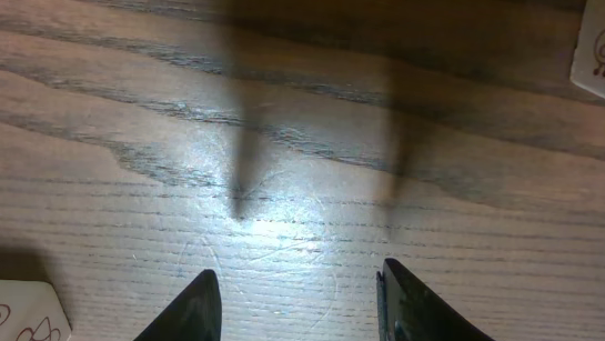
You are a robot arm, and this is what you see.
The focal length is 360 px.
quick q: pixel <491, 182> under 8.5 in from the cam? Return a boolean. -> true
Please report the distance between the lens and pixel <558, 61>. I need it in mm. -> 86
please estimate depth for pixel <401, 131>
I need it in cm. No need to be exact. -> 9
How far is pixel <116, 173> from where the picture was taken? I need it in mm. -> 102
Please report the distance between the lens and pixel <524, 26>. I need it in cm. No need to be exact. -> 8
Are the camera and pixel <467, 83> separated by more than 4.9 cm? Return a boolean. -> true
